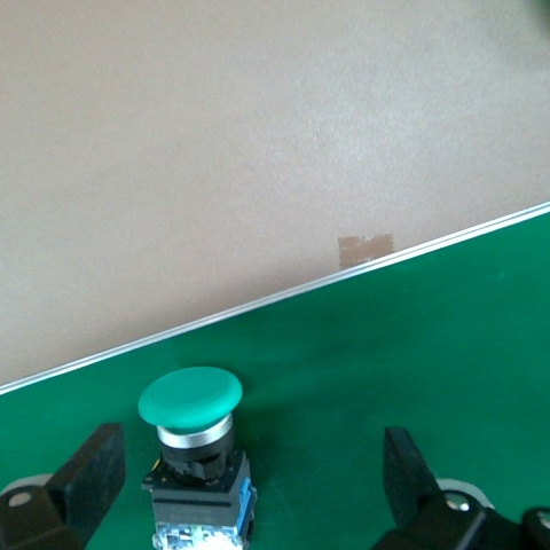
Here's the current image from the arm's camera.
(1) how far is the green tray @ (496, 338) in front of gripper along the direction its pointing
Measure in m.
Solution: 0.010 m
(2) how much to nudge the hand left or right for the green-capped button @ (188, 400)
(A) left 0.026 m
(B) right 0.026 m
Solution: (A)
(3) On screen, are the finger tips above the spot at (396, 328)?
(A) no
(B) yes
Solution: (A)
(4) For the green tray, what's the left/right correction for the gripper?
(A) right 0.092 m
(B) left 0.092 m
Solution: (A)
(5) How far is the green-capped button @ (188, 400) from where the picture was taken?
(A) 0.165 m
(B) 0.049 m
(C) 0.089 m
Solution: (A)
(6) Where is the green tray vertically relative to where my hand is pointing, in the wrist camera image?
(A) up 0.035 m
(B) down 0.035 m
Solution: (A)
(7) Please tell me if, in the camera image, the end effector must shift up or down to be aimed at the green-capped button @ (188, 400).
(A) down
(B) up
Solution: (B)
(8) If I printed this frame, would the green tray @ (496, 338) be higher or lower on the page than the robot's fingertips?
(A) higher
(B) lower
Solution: (A)
